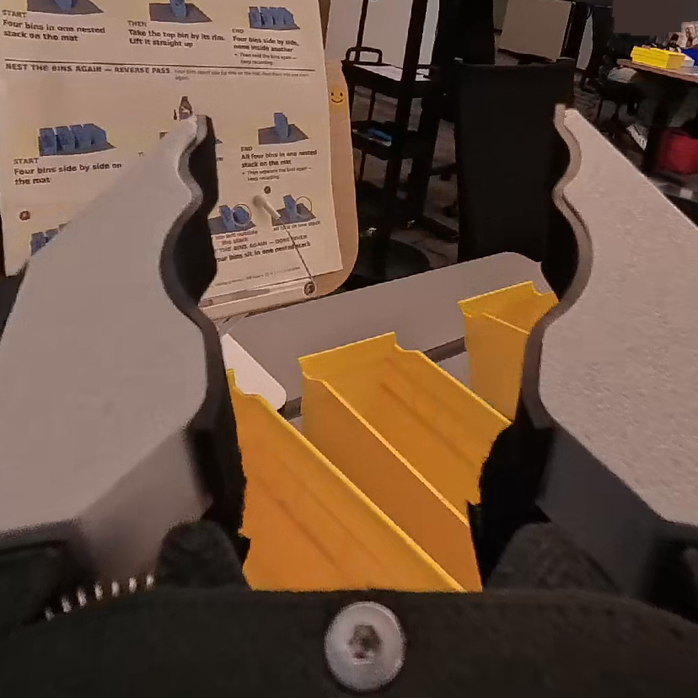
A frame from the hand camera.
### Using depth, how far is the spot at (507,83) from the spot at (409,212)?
174.5 cm

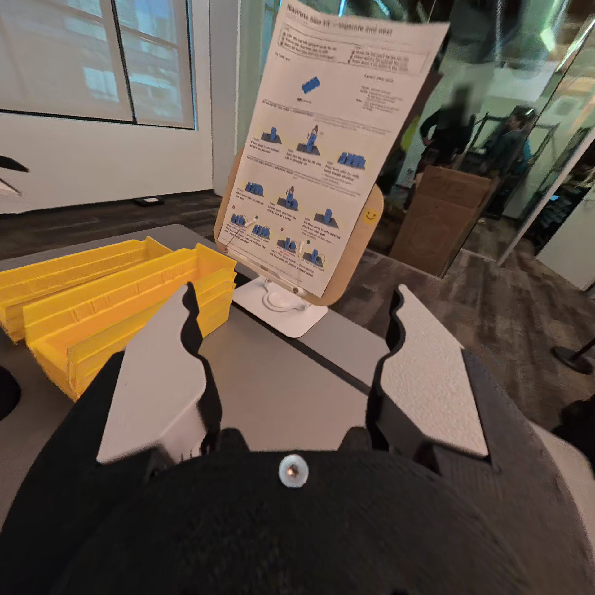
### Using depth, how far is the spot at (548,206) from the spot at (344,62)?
556.3 cm

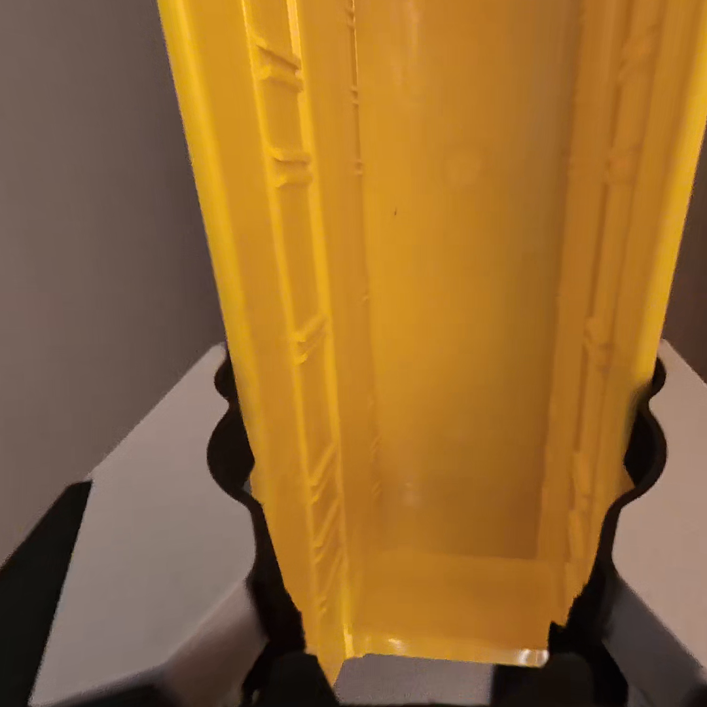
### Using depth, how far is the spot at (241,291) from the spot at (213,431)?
3.6 cm

